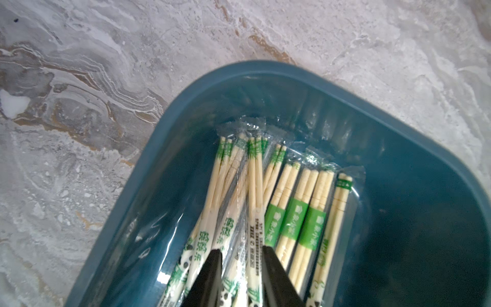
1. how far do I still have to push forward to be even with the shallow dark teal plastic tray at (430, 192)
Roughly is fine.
1 cm
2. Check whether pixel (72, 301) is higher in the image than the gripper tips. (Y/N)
N
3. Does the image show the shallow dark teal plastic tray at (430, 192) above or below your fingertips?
above
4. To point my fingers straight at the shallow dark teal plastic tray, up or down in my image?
up
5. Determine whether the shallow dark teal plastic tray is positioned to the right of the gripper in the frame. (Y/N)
Y
